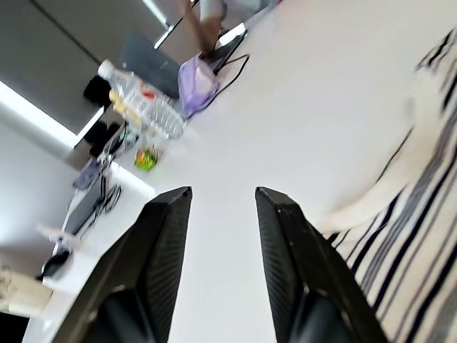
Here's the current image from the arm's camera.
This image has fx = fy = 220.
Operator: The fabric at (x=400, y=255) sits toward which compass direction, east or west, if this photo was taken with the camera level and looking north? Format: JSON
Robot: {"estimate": "east"}
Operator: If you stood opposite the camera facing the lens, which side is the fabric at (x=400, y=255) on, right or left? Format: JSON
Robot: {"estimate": "left"}
